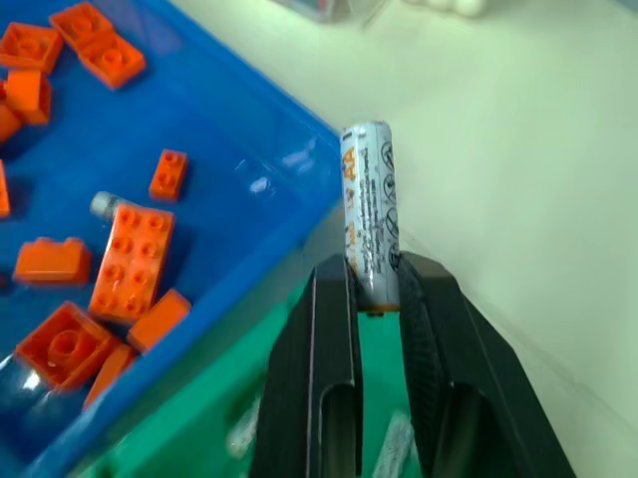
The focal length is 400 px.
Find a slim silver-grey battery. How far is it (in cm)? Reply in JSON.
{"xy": [373, 254], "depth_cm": 9.6}
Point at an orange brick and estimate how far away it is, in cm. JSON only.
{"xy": [132, 266], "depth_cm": 21.1}
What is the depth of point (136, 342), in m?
0.20
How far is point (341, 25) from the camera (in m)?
0.35
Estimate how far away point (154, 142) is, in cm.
25.6
